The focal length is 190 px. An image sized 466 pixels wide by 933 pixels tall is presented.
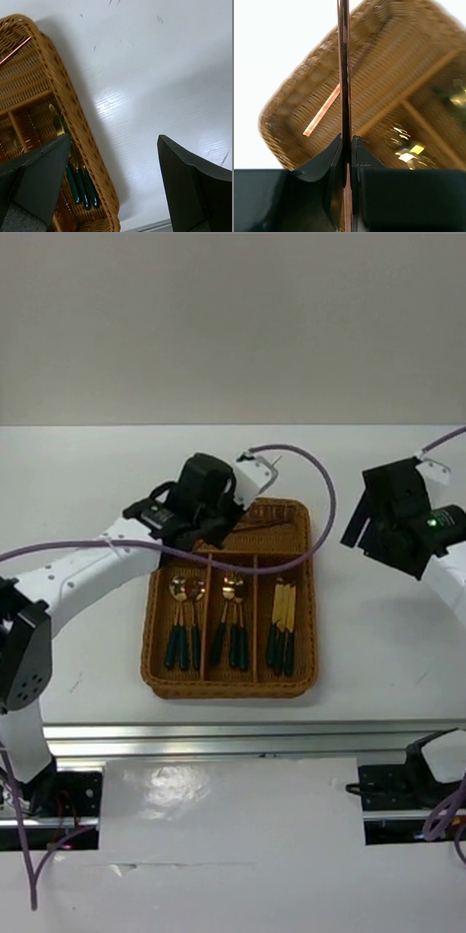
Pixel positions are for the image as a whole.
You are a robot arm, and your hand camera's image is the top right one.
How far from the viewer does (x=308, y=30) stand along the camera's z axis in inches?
13.06

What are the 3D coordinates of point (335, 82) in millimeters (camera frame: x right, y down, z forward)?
(-24, -55, 309)

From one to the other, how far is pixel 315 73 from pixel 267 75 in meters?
0.121

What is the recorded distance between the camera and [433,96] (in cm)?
26.8

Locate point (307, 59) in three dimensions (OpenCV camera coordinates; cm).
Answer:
(-6.0, -8.0, 26.9)

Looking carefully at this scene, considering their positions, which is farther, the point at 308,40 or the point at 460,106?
the point at 308,40

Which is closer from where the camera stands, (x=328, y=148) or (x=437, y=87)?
(x=328, y=148)

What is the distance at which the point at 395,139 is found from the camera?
0.281 metres

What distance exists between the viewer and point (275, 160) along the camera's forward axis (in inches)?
13.65

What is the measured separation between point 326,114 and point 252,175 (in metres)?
0.281

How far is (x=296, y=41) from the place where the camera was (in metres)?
0.338

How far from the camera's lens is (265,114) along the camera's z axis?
28.5cm

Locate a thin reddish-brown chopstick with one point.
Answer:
[344,72]

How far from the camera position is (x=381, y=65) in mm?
289

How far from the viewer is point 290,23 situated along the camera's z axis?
342 millimetres

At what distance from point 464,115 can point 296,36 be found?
30.0 cm

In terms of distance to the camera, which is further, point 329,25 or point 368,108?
point 329,25

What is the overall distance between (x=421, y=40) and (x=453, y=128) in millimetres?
135
